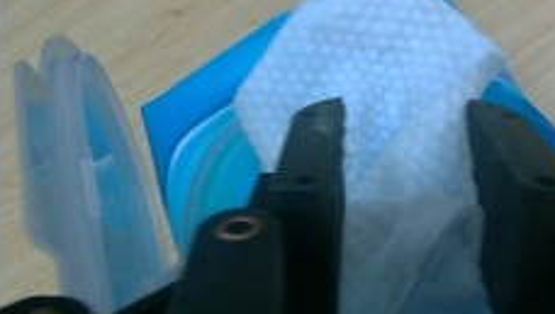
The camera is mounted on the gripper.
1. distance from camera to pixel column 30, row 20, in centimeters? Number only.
40.9
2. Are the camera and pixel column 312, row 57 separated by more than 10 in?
nope
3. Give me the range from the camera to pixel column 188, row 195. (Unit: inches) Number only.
6.9
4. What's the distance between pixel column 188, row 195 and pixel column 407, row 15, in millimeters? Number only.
90
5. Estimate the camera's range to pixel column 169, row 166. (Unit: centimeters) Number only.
18.1
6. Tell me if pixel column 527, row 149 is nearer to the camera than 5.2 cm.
nope
